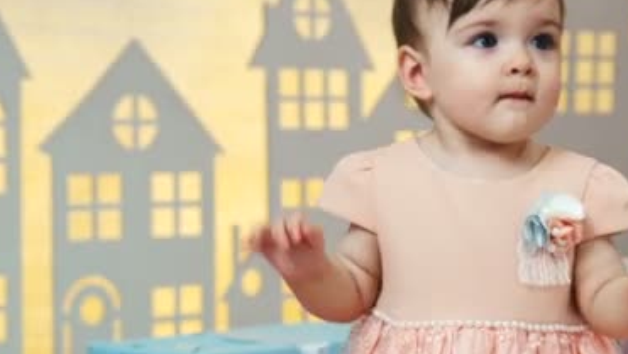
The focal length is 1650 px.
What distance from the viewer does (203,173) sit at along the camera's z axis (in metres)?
2.61

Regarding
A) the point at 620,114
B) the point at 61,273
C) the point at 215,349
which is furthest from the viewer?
the point at 620,114

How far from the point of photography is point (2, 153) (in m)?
2.47

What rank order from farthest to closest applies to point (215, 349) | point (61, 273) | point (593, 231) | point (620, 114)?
1. point (620, 114)
2. point (61, 273)
3. point (215, 349)
4. point (593, 231)

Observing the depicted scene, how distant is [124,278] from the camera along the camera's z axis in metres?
2.56

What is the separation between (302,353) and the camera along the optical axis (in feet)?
7.09

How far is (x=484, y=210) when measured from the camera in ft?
4.96

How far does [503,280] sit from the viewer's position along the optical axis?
58.7 inches

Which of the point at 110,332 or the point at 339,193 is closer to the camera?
the point at 339,193

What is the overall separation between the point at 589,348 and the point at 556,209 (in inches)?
5.2

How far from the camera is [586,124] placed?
296 cm

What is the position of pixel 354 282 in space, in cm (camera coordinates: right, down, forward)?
(4, 10, 155)

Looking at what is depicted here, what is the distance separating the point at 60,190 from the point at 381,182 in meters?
1.05

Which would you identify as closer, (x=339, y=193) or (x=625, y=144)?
(x=339, y=193)

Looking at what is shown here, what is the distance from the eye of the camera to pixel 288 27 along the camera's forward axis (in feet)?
8.75

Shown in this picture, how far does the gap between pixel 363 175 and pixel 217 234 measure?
1.11 m

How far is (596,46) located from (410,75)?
1448mm

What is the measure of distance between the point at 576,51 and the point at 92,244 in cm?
97

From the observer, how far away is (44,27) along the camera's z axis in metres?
2.53

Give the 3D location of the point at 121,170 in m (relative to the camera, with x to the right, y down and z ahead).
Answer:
(-0.30, -0.01, 2.55)

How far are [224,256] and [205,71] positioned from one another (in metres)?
0.30

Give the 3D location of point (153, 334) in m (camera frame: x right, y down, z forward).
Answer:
(-0.25, 0.25, 2.60)

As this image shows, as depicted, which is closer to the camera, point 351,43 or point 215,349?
point 215,349
